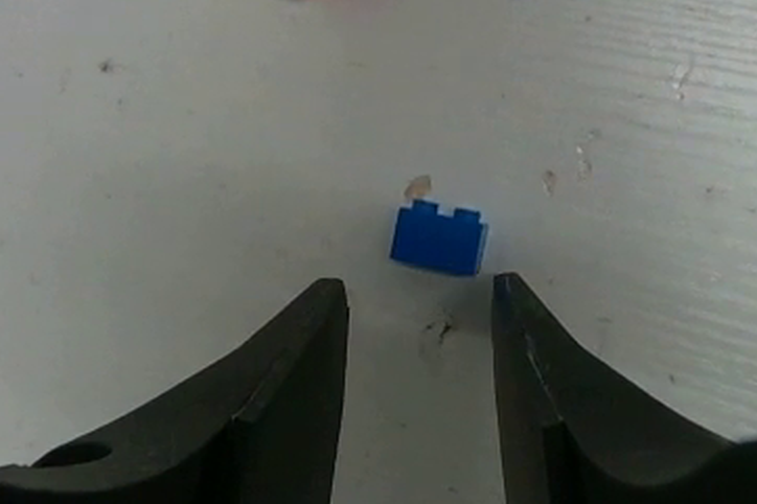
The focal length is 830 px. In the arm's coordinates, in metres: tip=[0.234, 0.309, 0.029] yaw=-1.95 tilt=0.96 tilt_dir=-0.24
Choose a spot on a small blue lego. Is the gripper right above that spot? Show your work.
Small blue lego: pixel (436, 243)
Spot straight below the gripper: (426, 292)
Offset right in the image ≈ 0.003 m
Offset up in the image ≈ 0.009 m
Image right, in the arm's axes = (cos(yaw), sin(yaw)) = (cos(-1.95), sin(-1.95)) = (-0.370, -0.929)
Image up, in the arm's axes = (-sin(yaw), cos(yaw)) = (0.929, -0.370)
Move = offset right * image right + offset up * image up = 0.003 * (-0.370, -0.929) + 0.009 * (0.929, -0.370) = (0.007, -0.006) m
Target = tip + move = (0.234, 0.309) + (0.007, -0.006) = (0.241, 0.303) m
Distance to move = sqrt(0.007^2 + (-0.006)^2) = 0.009 m
Lined up (within 0.02 m)? 0.009 < 0.02, so yes
